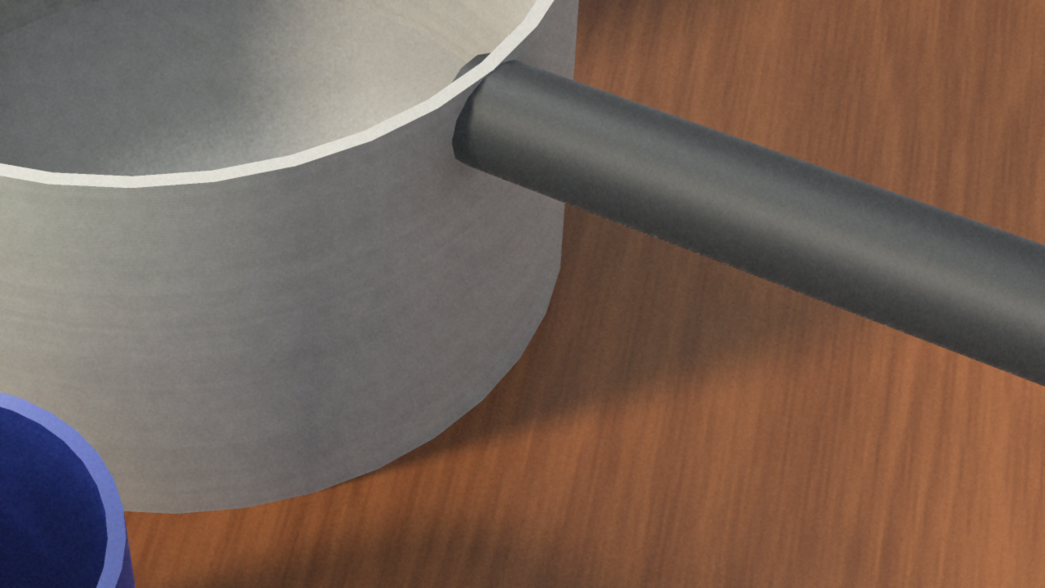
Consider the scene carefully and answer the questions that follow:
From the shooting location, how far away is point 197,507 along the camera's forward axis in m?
0.54

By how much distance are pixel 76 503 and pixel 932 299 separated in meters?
0.15

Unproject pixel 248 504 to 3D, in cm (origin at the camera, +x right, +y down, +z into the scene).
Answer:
(-5.6, 4.3, 54.6)

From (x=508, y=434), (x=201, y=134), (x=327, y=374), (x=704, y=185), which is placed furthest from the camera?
(x=201, y=134)

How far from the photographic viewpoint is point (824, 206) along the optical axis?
0.45 meters

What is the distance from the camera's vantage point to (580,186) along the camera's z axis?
0.48 metres

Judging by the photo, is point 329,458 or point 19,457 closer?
point 19,457

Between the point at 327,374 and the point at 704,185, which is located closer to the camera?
the point at 704,185

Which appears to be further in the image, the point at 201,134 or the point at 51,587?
the point at 201,134

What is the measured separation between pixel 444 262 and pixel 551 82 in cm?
4.9

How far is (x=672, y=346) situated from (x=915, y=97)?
0.332 feet

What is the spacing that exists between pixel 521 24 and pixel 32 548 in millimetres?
133

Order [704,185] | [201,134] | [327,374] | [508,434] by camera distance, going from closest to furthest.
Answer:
[704,185] → [327,374] → [508,434] → [201,134]

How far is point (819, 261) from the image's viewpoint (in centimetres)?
45.3

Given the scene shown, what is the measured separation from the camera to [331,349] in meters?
0.52

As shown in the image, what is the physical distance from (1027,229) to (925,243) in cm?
16.8

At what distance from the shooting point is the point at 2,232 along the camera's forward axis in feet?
1.60

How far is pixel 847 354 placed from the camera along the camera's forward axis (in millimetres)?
578

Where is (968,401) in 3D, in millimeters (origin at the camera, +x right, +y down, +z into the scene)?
(95, 23, 569)

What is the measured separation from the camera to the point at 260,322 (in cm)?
50.6

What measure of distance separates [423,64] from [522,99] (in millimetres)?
147

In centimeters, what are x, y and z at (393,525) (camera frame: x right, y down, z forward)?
(-2.6, 4.7, 54.4)

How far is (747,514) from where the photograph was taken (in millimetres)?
547
